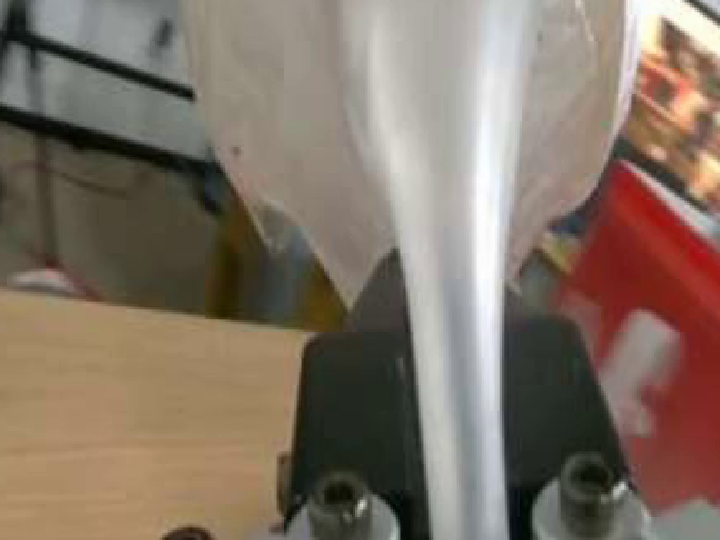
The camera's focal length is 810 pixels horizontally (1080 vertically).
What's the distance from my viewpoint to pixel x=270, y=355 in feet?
2

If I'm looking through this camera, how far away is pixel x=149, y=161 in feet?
9

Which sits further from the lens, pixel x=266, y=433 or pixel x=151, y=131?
pixel x=151, y=131

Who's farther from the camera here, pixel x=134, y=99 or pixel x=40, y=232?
pixel x=134, y=99

